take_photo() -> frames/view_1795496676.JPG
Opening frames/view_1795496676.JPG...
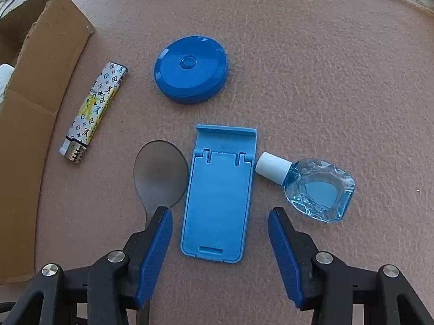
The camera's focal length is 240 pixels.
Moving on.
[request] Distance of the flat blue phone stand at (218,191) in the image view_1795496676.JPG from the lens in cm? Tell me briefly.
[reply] 13.0 cm, roughly.
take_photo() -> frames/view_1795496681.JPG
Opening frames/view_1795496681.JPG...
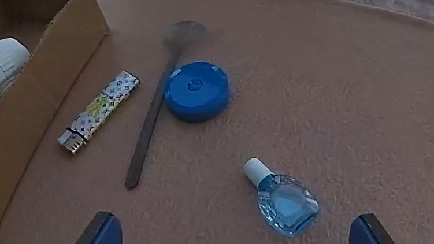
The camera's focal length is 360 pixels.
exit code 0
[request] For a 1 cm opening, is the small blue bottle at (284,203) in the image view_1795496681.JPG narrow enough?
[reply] No
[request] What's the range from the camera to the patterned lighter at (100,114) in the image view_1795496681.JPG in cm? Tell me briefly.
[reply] That's 26.6 cm.
